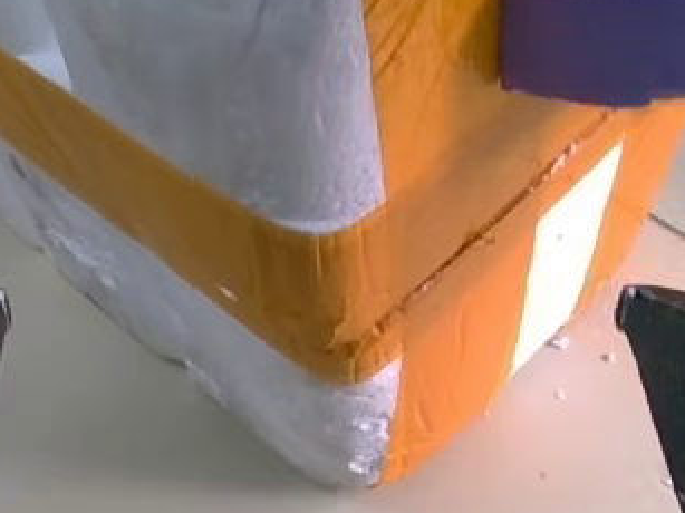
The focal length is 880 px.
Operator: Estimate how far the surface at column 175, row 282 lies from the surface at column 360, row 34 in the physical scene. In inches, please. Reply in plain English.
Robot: ~5 inches
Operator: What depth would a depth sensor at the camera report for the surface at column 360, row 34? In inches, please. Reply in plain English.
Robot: 4 inches or so.
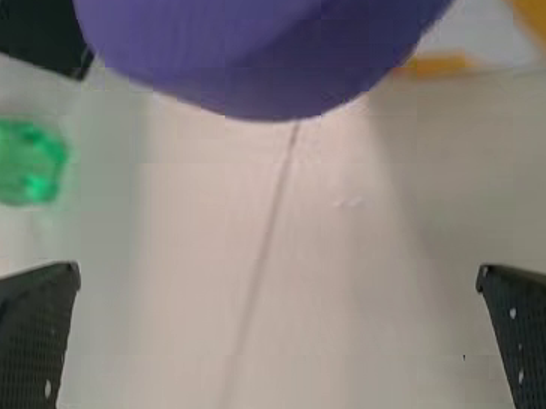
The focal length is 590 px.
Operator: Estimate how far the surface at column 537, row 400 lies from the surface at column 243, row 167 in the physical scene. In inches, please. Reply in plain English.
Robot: ~8 inches
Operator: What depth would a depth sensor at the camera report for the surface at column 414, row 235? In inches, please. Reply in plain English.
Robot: 9 inches or so.
